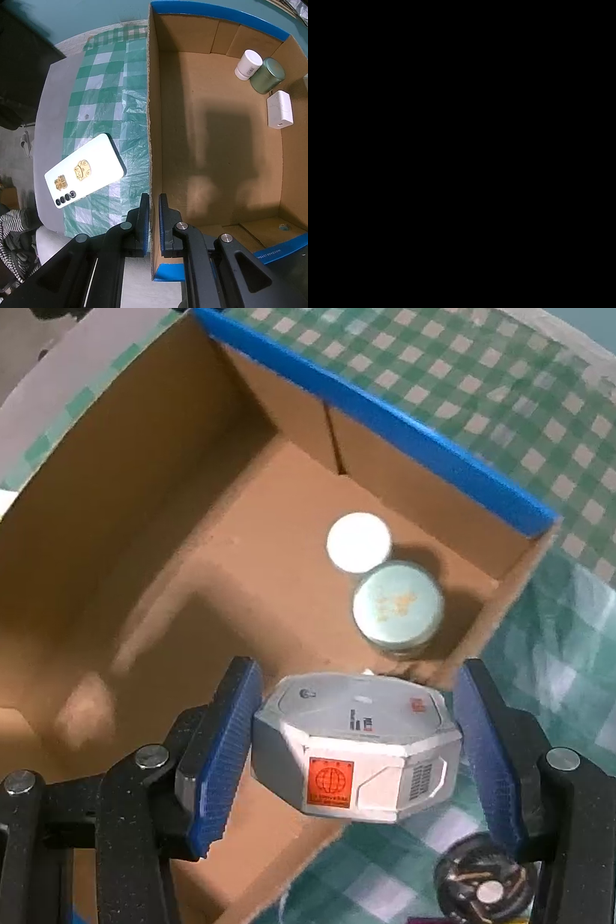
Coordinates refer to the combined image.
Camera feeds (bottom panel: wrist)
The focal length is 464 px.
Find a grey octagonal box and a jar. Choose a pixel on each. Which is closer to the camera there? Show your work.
Grey octagonal box: pixel (358, 758), depth ≈ 9.9 cm
Jar: pixel (359, 543), depth ≈ 22.8 cm
Compare the depths: 9.9 < 22.8
Answer: grey octagonal box
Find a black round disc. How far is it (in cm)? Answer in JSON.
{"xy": [485, 885], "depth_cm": 19.7}
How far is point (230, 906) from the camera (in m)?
0.218
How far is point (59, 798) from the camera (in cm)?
6.6
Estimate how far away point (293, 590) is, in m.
0.282
